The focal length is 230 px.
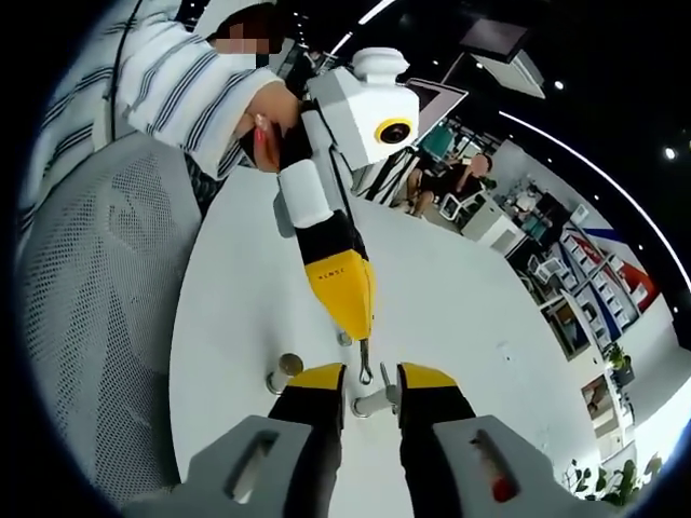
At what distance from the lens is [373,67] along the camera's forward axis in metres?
0.104

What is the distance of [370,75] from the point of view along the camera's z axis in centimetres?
10.9

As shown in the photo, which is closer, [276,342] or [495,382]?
[276,342]

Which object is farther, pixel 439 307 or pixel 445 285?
pixel 445 285

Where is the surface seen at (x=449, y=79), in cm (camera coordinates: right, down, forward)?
(31.3, -64.5, 55.7)

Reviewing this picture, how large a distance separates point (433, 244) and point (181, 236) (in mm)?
576

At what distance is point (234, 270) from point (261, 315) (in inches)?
2.84

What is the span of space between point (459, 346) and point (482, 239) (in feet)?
10.564

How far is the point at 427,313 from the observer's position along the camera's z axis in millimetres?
381

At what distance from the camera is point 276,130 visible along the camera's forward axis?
0.131 metres

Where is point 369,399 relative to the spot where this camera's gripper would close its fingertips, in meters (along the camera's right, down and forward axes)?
(0.005, 0.068, 0.065)

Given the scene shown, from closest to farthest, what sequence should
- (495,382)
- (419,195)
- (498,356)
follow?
1. (495,382)
2. (498,356)
3. (419,195)

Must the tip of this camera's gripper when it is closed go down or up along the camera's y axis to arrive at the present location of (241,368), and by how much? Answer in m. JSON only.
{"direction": "down", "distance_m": 0.041}

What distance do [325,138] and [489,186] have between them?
4964mm

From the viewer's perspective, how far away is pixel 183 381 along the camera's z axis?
0.463 ft

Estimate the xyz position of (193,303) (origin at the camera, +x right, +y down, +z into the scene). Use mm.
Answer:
(-182, 44, 199)

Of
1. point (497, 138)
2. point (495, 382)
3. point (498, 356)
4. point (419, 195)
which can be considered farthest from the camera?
point (497, 138)

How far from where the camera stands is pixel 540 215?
2.923 m

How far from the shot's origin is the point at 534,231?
3053mm

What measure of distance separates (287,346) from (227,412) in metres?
0.101

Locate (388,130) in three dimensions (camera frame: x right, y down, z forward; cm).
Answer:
(1.9, -8.9, 13.4)

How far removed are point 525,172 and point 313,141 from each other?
6.208 meters

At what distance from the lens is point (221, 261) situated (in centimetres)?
25.6

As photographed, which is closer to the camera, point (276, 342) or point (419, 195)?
point (276, 342)

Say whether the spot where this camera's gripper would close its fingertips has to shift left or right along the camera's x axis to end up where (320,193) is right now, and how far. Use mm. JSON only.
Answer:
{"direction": "left", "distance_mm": 23}

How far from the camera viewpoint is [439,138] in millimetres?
1572

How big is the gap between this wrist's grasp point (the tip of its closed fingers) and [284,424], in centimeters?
7.5
